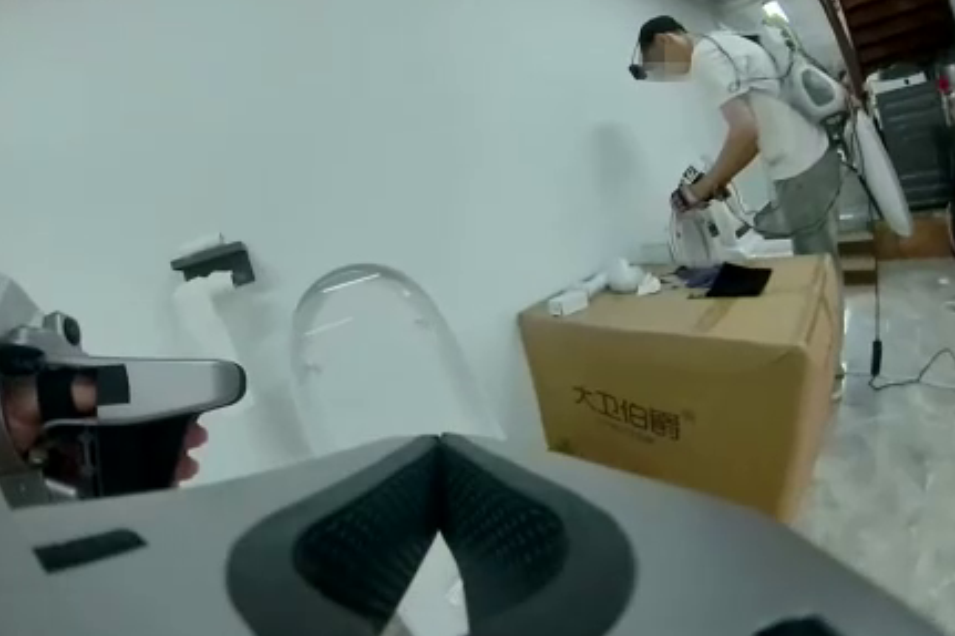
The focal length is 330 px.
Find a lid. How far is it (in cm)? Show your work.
Location: (373, 351)
Edge pixels: (290, 364), (458, 345)
Span in the image = sqrt((458 - 290)**2 + (364 - 345)**2) = 169 px
Physical span ~ 35.9 cm
Distance from the camera = focal length * physical span / span in the image = 330 * 35.9 / 169 = 70.1 cm
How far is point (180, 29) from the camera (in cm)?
70.4
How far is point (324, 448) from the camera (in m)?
0.600
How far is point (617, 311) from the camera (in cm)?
84.1
